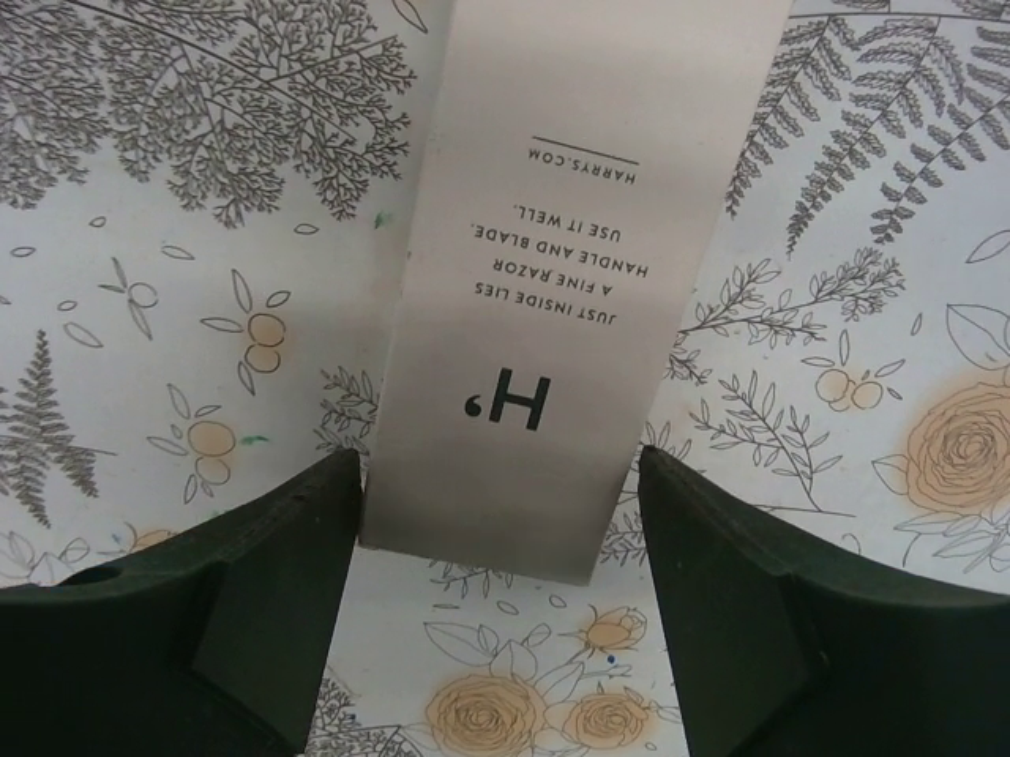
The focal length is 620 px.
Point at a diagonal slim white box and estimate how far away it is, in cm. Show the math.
Position in the image: (591, 125)
Endpoints: (410, 238), (689, 296)
Apparent size = √((689 − 410)² + (296 − 238)²) = 285 px
Actual size ≈ 5.5 cm
Depth = focal length × actual size / apparent size = 620 × 5.5 / 285 = 12.0 cm
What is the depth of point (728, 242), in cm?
15.2
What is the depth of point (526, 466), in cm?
13.4
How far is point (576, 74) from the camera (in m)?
0.107
